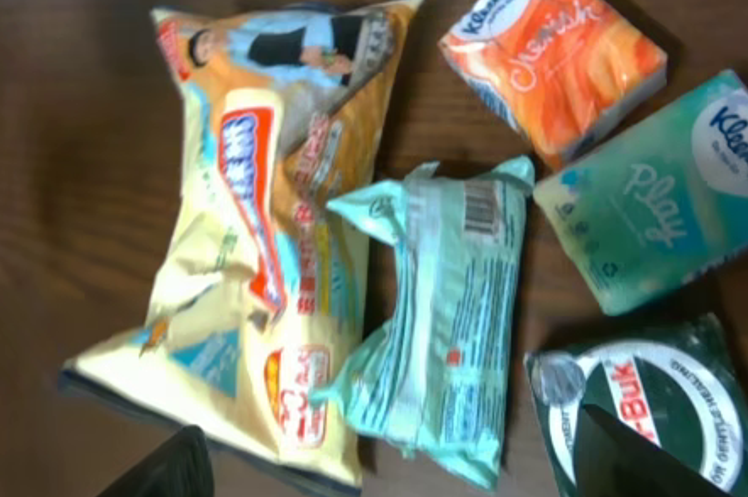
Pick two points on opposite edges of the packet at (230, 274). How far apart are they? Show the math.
True span ≈ 17.5 cm
Edges: (210, 436), (264, 12)
Apparent span = √((264 - 210)² + (436 - 12)²) = 427 px
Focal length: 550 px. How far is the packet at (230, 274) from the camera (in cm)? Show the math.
Distance from the camera = focal length · true span / apparent span = 550 · 17.5 / 427 = 22.5 cm
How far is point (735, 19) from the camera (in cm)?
20.3
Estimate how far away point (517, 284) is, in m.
0.219
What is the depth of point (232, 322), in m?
0.236
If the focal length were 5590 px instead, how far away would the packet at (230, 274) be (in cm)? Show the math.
Distance from the camera = focal length · true span / apparent span = 5590 · 17.5 / 427 = 229.1 cm
